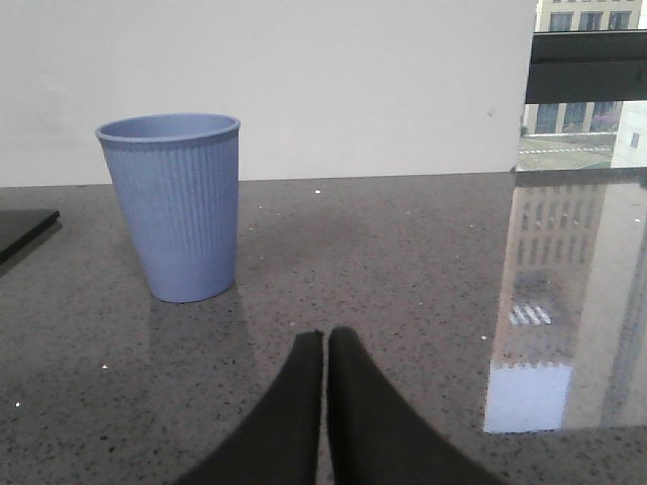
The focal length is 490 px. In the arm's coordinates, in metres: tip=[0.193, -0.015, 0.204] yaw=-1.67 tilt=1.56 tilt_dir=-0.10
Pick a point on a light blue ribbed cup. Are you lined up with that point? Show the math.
Light blue ribbed cup: pixel (174, 207)
Going straight down, the gripper lands: below the image
Error right in the image ≈ -0.086 m
Error up in the image ≈ 0.171 m
Image right, in the arm's axes = (cos(yaw), sin(yaw)) = (cos(-1.67), sin(-1.67)) = (-0.099, -0.995)
Image up, in the arm's axes = (-sin(yaw), cos(yaw)) = (0.995, -0.099)
Move = error right · image right + error up · image up = -0.086 · (-0.099, -0.995) + 0.171 · (0.995, -0.099) = (0.179, 0.069) m
Goal = tip + move = (0.193, -0.015) + (0.179, 0.069) = (0.372, 0.054) m
Distance to move = √(0.179² + 0.069²) = 0.192 m
Lined up (within 0.02 m)? 0.192 ≥ 0.02, so no
